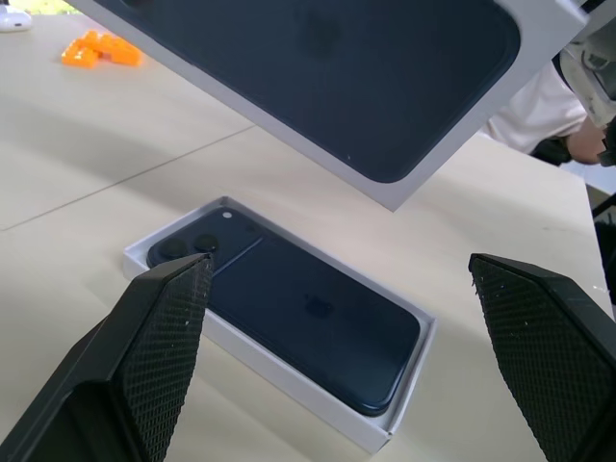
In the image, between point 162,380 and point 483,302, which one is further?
point 483,302

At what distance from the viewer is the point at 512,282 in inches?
3.29

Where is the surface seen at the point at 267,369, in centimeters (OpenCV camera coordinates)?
(-2.1, 6.8, 19.0)

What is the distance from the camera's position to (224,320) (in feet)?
0.669

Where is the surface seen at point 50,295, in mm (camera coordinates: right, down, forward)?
(-135, 32, 196)

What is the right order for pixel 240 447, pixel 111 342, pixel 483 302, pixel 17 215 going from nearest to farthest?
pixel 111 342, pixel 483 302, pixel 240 447, pixel 17 215

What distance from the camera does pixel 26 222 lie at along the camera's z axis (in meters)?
0.230

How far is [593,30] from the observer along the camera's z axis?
0.166 m

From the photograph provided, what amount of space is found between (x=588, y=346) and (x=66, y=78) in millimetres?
482

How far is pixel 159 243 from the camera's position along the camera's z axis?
228mm

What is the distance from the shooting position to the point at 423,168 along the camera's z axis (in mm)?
159

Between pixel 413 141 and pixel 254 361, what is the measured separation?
0.428 feet

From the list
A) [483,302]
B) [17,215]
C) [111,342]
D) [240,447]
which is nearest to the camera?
[111,342]

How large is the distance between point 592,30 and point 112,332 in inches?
8.64

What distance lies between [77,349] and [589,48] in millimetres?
246

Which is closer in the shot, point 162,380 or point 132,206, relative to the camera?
point 162,380

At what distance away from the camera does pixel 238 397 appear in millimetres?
180

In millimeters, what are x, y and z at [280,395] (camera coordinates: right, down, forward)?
(-14, 80, 188)

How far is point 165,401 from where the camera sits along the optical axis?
2.79 inches

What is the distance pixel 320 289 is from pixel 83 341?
18.3cm

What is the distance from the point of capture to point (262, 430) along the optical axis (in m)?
0.171

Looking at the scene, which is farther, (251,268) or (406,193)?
(251,268)

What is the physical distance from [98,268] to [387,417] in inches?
7.00
